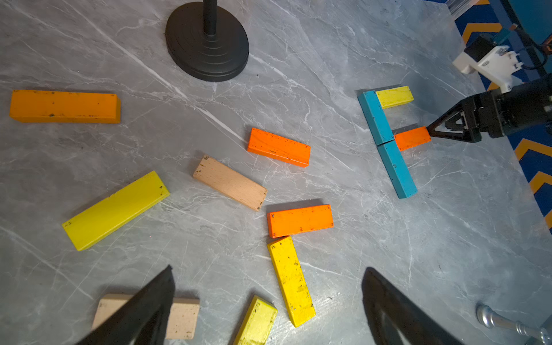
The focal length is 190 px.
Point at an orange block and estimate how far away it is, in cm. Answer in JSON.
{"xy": [271, 145], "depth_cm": 26.3}
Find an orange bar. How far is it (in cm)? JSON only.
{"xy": [417, 137], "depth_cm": 35.4}
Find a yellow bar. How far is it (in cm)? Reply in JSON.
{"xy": [96, 222], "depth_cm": 18.8}
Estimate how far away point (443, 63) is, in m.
0.461
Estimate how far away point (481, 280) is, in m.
0.342
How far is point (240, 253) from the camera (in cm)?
23.4
